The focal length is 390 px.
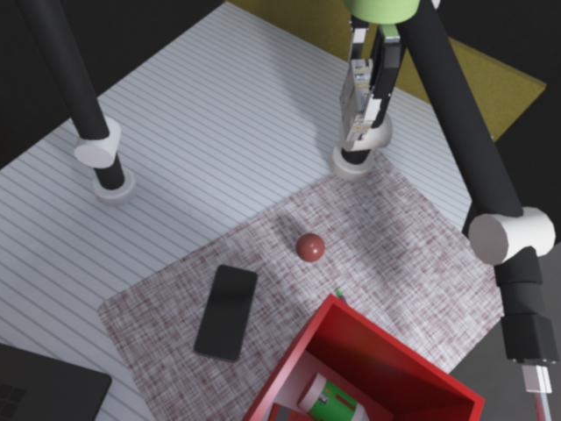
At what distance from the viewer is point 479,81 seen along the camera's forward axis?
35.33 inches

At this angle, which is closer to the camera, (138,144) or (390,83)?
(390,83)

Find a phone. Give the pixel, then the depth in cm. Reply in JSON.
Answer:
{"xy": [226, 314], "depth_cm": 63.5}

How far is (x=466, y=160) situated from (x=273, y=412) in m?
0.453

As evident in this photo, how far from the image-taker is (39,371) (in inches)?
21.72

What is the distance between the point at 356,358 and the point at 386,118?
0.440m

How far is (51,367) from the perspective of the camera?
0.556 metres

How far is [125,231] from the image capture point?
693 mm

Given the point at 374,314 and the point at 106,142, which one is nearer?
the point at 106,142

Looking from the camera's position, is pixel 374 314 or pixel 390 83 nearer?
pixel 390 83

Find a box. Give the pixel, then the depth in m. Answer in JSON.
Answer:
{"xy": [356, 100], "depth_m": 0.501}

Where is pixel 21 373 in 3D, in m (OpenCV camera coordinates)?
(-0.363, 0.227, 0.547)

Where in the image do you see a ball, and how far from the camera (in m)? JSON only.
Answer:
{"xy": [309, 247], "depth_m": 0.675}

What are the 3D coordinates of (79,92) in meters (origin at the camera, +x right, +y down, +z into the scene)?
(-0.260, -0.153, 0.505)

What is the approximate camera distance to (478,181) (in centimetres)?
54.1

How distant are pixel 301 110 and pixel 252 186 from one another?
0.252 meters

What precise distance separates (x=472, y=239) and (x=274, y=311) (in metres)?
0.331

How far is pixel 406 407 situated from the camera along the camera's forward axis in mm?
547

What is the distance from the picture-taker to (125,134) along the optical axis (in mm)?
801

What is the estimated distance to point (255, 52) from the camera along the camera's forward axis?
3.281 ft
